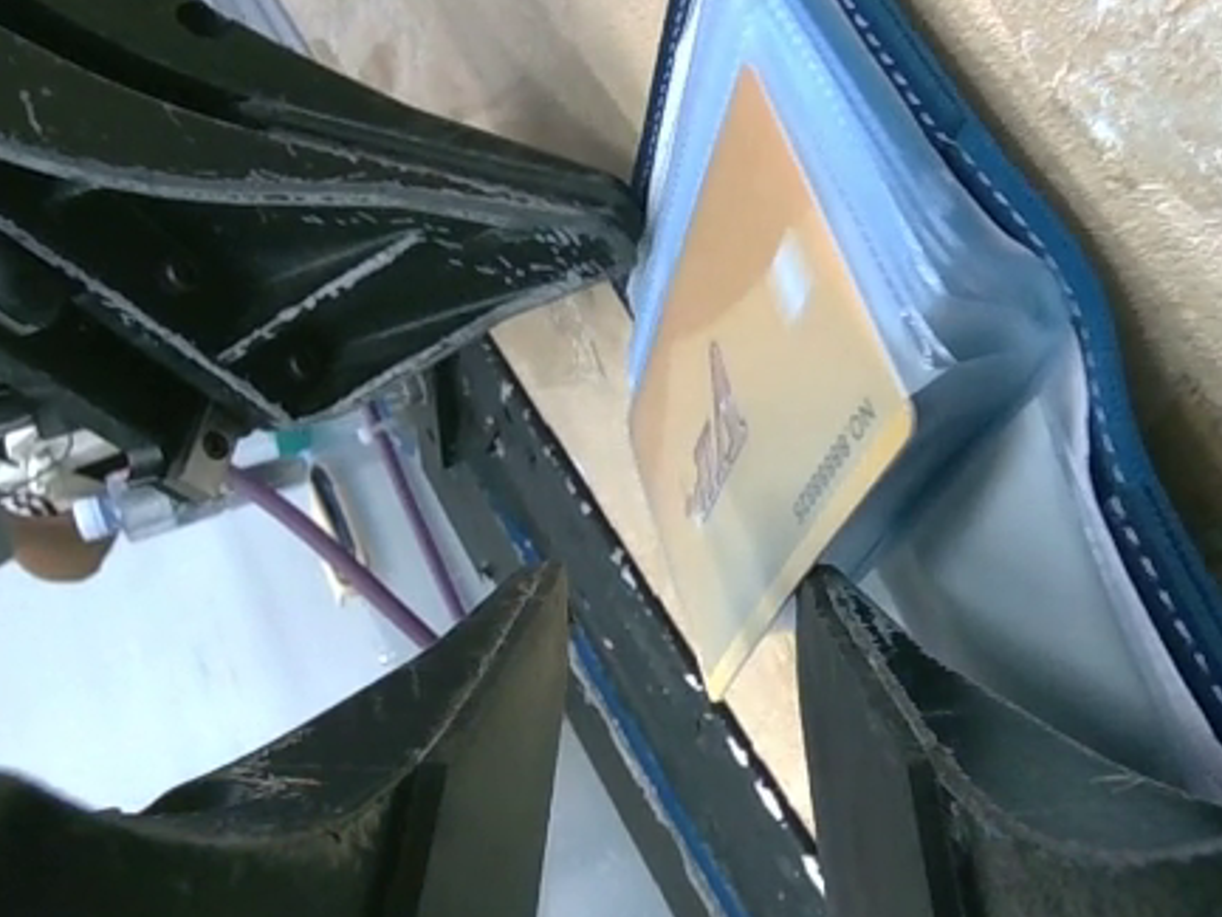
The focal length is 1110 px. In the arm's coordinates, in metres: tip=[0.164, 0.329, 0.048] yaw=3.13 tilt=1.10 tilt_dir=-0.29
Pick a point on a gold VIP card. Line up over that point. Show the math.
Gold VIP card: pixel (771, 410)
Going straight down, the gripper lands at: (758, 557)
Offset right in the image: about -0.002 m
Offset up in the image: about 0.022 m
Image right, in the arm's axes = (cos(yaw), sin(yaw)) = (cos(3.13), sin(3.13)) = (-1.000, 0.012)
Image up, in the arm's axes = (-sin(yaw), cos(yaw)) = (-0.012, -1.000)
Move = offset right * image right + offset up * image up = -0.002 * (-1.000, 0.012) + 0.022 * (-0.012, -1.000) = (0.002, -0.022) m
Target = tip + move = (0.164, 0.329) + (0.002, -0.022) = (0.166, 0.307) m
Length of the move = sqrt(0.002^2 + (-0.022)^2) = 0.022 m
Lined up already (within 0.02 m)? 0.022 >= 0.02, so no
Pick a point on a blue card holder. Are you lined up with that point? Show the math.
Blue card holder: pixel (1150, 675)
Going straight down, the gripper lands at: (758, 557)
Offset right in the image: about 0.054 m
Offset up in the image: about 0.022 m (measured in the arm's xy plane; from this camera angle, the point appears below the landing spot)
Image right, in the arm's axes = (cos(yaw), sin(yaw)) = (cos(3.13), sin(3.13)) = (-1.000, 0.012)
Image up, in the arm's axes = (-sin(yaw), cos(yaw)) = (-0.012, -1.000)
Move = offset right * image right + offset up * image up = 0.054 * (-1.000, 0.012) + 0.022 * (-0.012, -1.000) = (-0.054, -0.021) m
Target = tip + move = (0.164, 0.329) + (-0.054, -0.021) = (0.110, 0.308) m
Length of the move = sqrt((-0.054)^2 + (-0.021)^2) = 0.058 m
Lined up (within 0.02 m)? 0.058 >= 0.02, so no
